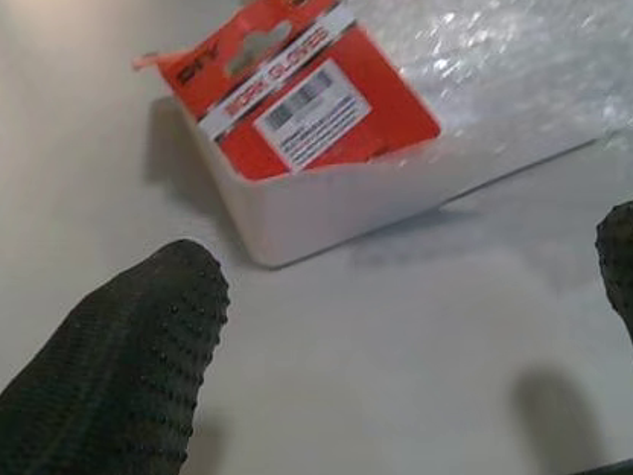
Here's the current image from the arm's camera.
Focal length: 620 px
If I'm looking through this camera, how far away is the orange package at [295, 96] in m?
0.175
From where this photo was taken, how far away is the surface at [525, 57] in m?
0.177
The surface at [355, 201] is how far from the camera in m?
0.172
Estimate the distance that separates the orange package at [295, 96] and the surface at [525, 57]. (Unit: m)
0.069
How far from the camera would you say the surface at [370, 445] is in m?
0.129
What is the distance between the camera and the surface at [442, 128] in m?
0.171
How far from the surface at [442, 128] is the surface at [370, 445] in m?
0.088
